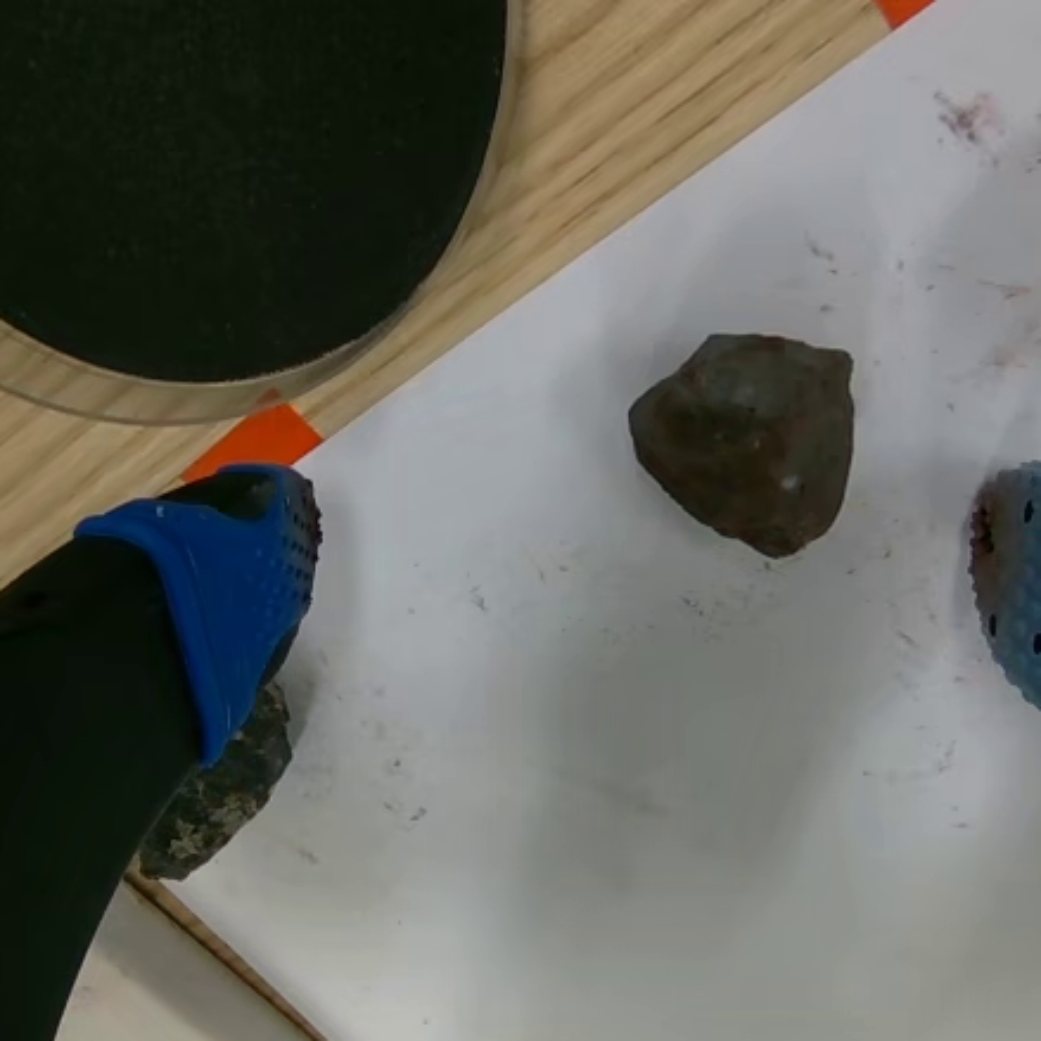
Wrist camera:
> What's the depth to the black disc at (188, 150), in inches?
4.2 in
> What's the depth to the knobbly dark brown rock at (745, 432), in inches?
3.7 in
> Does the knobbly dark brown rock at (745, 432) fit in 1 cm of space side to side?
no
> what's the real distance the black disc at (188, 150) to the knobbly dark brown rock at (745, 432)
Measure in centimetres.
7.0 cm
